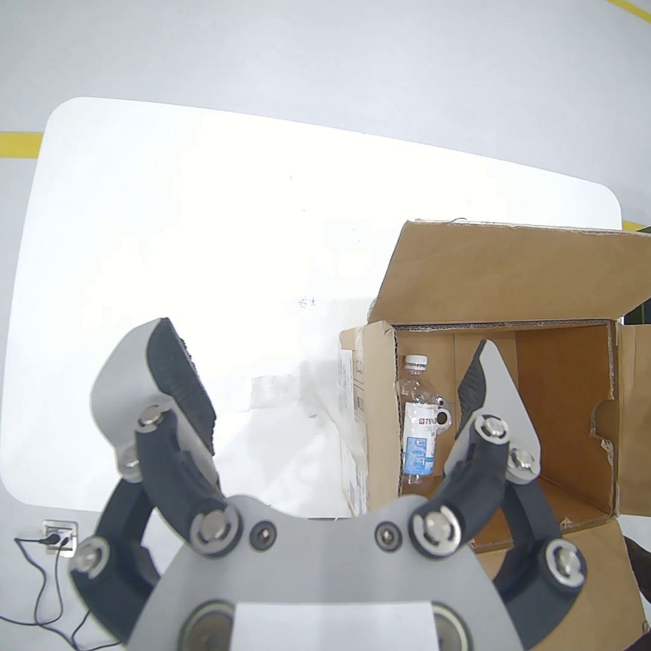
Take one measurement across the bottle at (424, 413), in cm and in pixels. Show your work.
Actual size ≈ 18.2 cm
Edges: (423, 356), (427, 484)
Size in pixels = √((427 − 423)² + (484 − 356)²) = 128 px
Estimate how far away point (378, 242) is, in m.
0.460
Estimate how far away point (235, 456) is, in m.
0.416
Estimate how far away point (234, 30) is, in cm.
103.1
